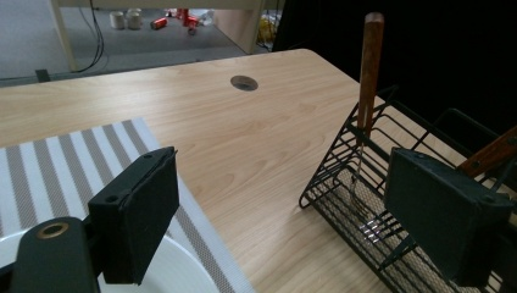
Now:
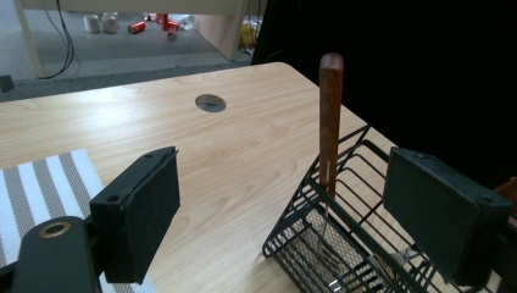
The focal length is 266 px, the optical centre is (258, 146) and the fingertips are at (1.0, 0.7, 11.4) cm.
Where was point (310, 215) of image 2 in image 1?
[341, 174]
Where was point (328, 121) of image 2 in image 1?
[369, 67]
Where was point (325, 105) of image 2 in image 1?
[367, 53]
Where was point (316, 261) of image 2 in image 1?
[349, 213]
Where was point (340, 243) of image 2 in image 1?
[371, 198]
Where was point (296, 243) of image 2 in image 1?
[330, 197]
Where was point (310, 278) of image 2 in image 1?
[347, 222]
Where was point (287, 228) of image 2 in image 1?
[320, 183]
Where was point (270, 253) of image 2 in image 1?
[308, 203]
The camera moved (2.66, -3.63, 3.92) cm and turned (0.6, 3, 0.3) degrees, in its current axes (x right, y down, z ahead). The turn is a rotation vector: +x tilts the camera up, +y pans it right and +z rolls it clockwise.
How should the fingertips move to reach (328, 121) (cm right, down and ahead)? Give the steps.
Same point in image 1: (369, 67)
Lens distortion: small
Corrected for the turn = (369, 67) rotated by (-0.6, -3, -0.3) degrees = (352, 71)
Parallax in y = 71 − 121 = -50 px
Pixels from centre = 71 − 146 = -75 px
Depth = (focal length × move down − pixels from centre × move ahead) ÷ parallax = (266 × (-3.63) − (-75) × 3.92) ÷ (-50) = (-965.58 − (-294)) ÷ (-50) = -671.58 ÷ (-50) = 13.4 cm
Right of the camera = (x − centre x) × depth ÷ focal length = (328 − 258) × 13.4 ÷ 266 = 3.5 cm
Down from the camera = (y − centre y) × depth ÷ focal length = (121 − 146) × 13.4 ÷ 266 = -1.3 cm
From the fingertips = (right, down, depth) − fingertips = (3.5, -1.3, 13.4) − (1.0, 0.7, 11.4) = (2.5, -2.0, 2.0) cm
If I closed now, would that point be between the fingertips? no
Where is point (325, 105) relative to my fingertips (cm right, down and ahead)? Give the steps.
Same point in image 1: (367, 53)
Lens distortion: small
Corrected for the turn = (367, 53) rotated by (-0.6, -3, -0.3) degrees = (350, 57)
Parallax in y = 57 − 105 = -48 px
Pixels from centre = 57 − 146 = -89 px
Depth = (focal length × move down − pixels from centre × move ahead) ÷ parallax = (266 × (-3.63) − (-89) × 3.92) ÷ (-48) = (-965.58 − (-348.88)) ÷ (-48) = -616.7 ÷ (-48) = 12.8 cm
Right of the camera = (x − centre x) × depth ÷ focal length = (325 − 258) × 12.8 ÷ 266 = 3.2 cm
Down from the camera = (y − centre y) × depth ÷ focal length = (105 − 146) × 12.8 ÷ 266 = -2.0 cm
From the fingertips = (right, down, depth) − fingertips = (3.2, -2.0, 12.8) − (1.0, 0.7, 11.4) = (2.2, -2.7, 1.4) cm
If I closed now, would that point be between the fingertips? no
